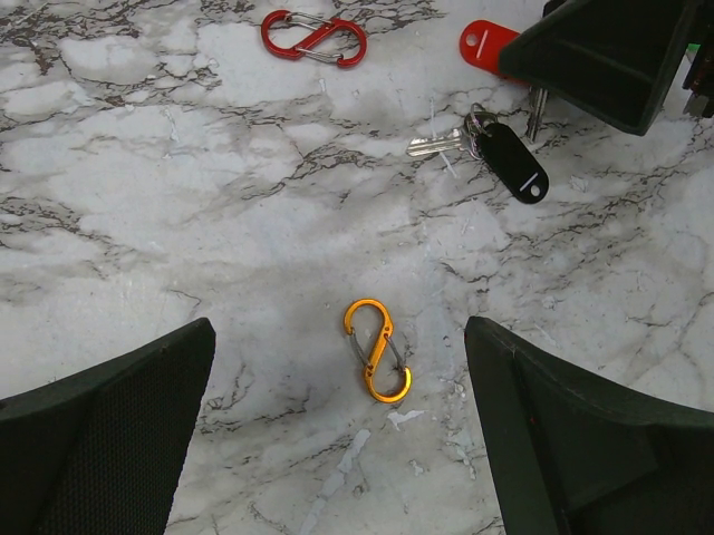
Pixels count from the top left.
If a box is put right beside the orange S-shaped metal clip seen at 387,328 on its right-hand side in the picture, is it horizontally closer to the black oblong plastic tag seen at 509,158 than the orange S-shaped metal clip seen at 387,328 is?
yes
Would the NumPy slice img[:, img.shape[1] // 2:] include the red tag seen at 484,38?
yes
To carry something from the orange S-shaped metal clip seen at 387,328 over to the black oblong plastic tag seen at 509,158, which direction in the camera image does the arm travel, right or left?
right
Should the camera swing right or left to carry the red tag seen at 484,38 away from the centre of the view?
left
